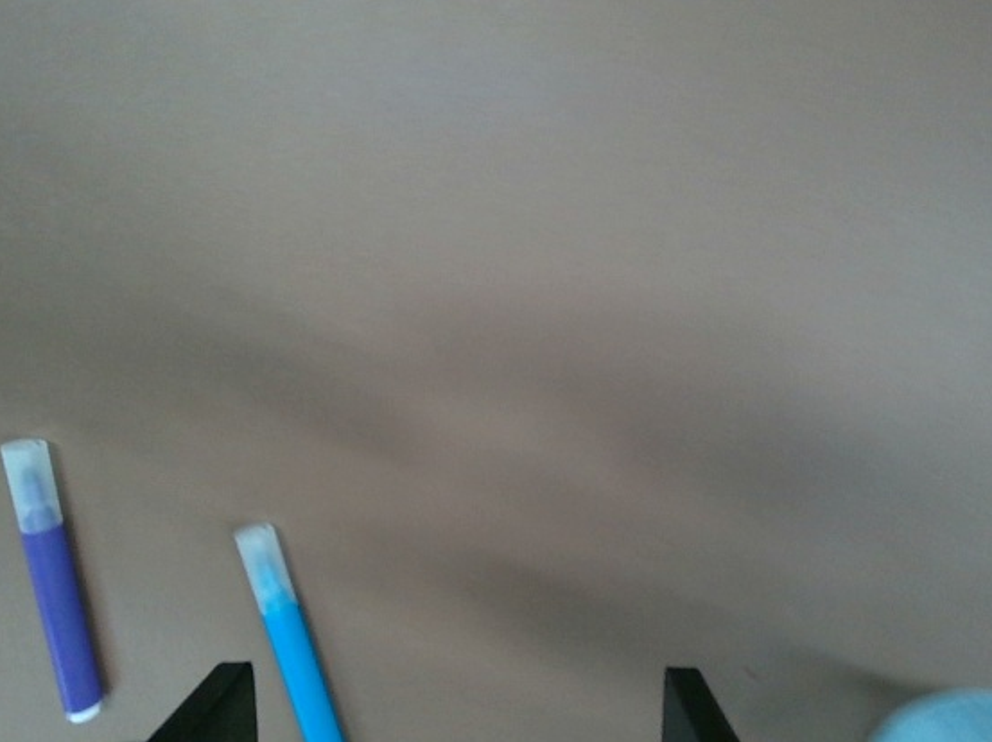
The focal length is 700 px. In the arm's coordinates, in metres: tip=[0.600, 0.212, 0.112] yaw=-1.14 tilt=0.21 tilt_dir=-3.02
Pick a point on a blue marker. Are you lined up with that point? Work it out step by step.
Blue marker: at (261, 549)
Going straight down, the gripper lands at: (501, 494)
Error right in the picture ~ -0.099 m
Error up in the picture ~ -0.025 m
Picture right, in the arm's axes = (cos(yaw), sin(yaw)) = (cos(-1.14), sin(-1.14)) = (0.418, -0.909)
Picture up, in the arm's axes = (-sin(yaw), cos(yaw)) = (0.909, 0.418)
Move = error right * picture right + error up * picture up = -0.099 * (0.418, -0.909) + (-0.025) * (0.909, 0.418) = (-0.064, 0.080) m
Target = tip + move = (0.600, 0.212) + (-0.064, 0.080) = (0.536, 0.292) m
Distance to move = sqrt((-0.064)**2 + 0.080**2) = 0.102 m
Lined up (within 0.02 m)? 0.102 >= 0.02, so no
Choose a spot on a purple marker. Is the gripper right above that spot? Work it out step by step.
Purple marker: at (26, 456)
Going straight down, the gripper lands at: (501, 494)
Error right in the picture ~ -0.188 m
Error up in the picture ~ 0.016 m
Picture right, in the arm's axes = (cos(yaw), sin(yaw)) = (cos(-1.14), sin(-1.14)) = (0.418, -0.909)
Picture up, in the arm's axes = (-sin(yaw), cos(yaw)) = (0.909, 0.418)
Move = error right * picture right + error up * picture up = -0.188 * (0.418, -0.909) + 0.016 * (0.909, 0.418) = (-0.064, 0.178) m
Target = tip + move = (0.600, 0.212) + (-0.064, 0.178) = (0.536, 0.390) m
Distance to move = sqrt((-0.064)**2 + 0.178**2) = 0.189 m
Lined up (within 0.02 m)? 0.189 >= 0.02, so no
